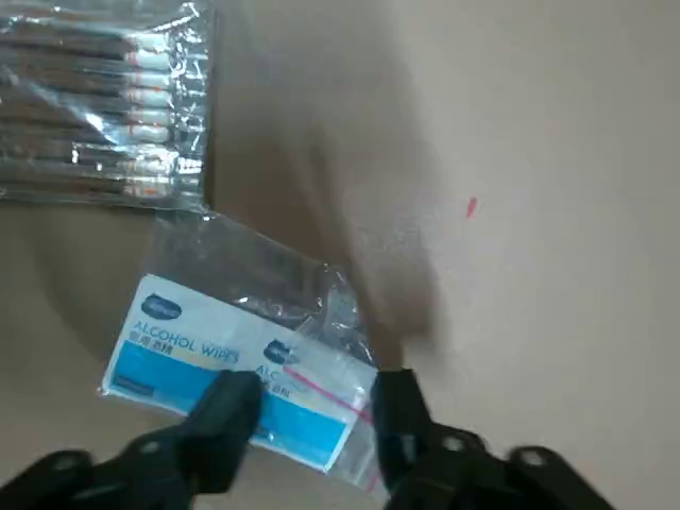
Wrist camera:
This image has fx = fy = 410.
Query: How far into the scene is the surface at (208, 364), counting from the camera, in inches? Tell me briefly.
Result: In camera coordinates, the surface at (208, 364) has a depth of 6.4 inches.
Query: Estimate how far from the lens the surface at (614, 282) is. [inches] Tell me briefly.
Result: In this image, the depth of the surface at (614, 282) is roughly 6.6 inches.
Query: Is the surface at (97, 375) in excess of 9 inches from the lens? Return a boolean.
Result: False
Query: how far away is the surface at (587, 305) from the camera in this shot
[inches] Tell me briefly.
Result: The surface at (587, 305) lies at roughly 6.6 inches from the camera.
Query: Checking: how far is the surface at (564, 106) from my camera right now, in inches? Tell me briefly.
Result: The surface at (564, 106) appears at a camera distance of 5.9 inches.
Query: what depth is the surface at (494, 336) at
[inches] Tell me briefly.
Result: From the viewpoint of this photo, the surface at (494, 336) is 6.6 inches away.
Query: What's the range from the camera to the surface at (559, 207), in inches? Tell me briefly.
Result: The distance from the camera to the surface at (559, 207) is 6.2 inches.
